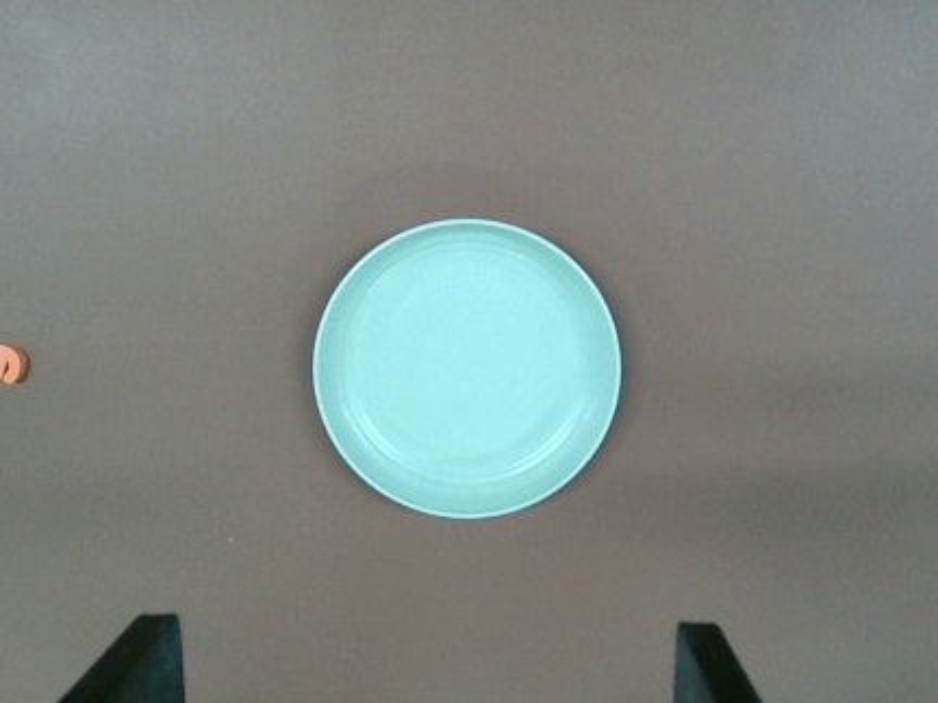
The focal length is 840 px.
Q: Robot, how far are your fingertips from the green plate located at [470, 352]? No need to be exact. Tell me briefly.
A: approx 40 centimetres
